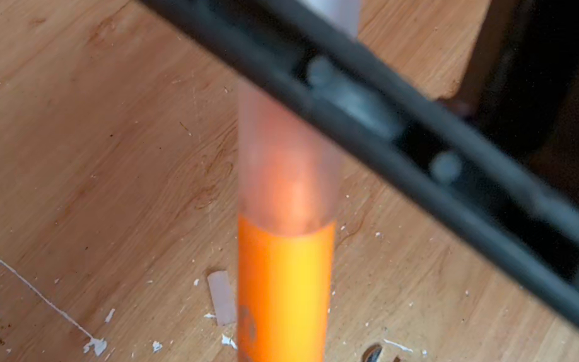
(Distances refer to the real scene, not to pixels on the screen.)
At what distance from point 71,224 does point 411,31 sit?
0.345 m

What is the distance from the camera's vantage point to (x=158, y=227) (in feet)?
1.125

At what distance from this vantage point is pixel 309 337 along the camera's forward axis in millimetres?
73

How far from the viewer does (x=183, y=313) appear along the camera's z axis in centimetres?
32.1

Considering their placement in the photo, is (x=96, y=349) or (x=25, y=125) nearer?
(x=96, y=349)

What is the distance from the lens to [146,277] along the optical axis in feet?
1.081

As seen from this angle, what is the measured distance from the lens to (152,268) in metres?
0.332

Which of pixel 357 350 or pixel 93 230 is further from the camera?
pixel 93 230

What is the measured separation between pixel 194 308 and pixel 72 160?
16.5 cm

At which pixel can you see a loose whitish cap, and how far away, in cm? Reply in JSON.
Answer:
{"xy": [220, 300], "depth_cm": 31.8}

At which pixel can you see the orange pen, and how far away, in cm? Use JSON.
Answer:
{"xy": [283, 319], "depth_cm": 7.1}

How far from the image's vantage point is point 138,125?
0.374m

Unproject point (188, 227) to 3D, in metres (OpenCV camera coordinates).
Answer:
(-0.082, 0.035, 0.343)

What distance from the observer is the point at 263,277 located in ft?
0.232

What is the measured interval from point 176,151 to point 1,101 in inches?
7.06

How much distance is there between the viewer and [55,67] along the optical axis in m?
0.396

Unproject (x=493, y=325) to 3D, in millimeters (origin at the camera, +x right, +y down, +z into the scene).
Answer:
(145, 96, 317)

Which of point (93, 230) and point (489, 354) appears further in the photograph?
point (93, 230)

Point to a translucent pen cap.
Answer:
(289,168)

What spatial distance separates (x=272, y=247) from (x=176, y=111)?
332 millimetres
